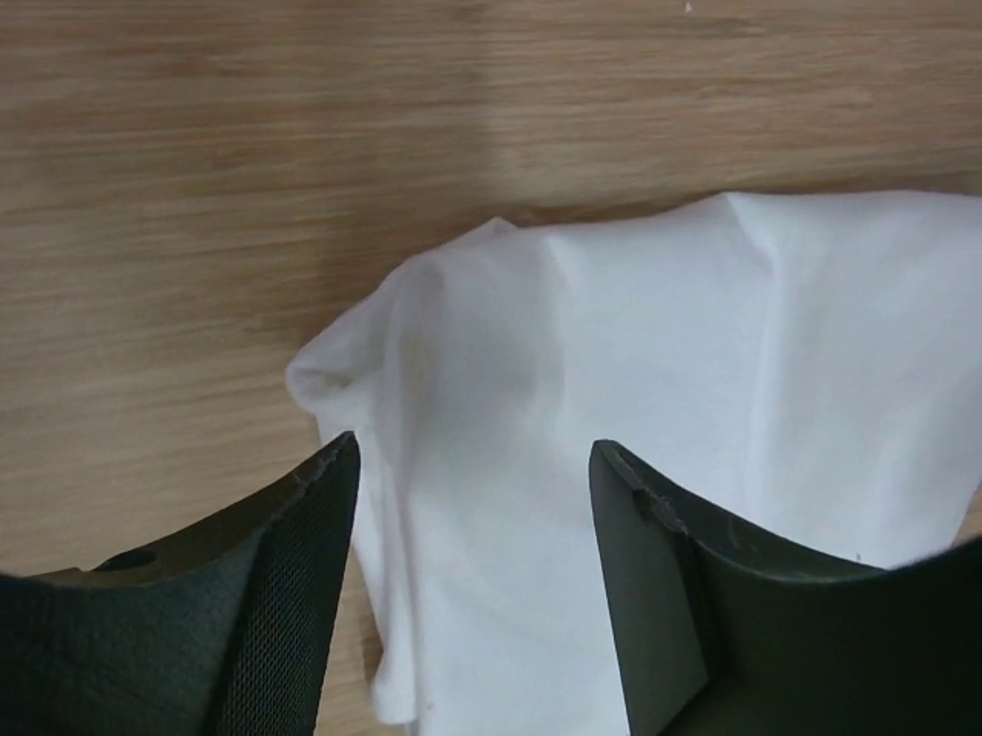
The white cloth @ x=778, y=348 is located one hundred twenty-three millimetres from the end effector's fingertips.
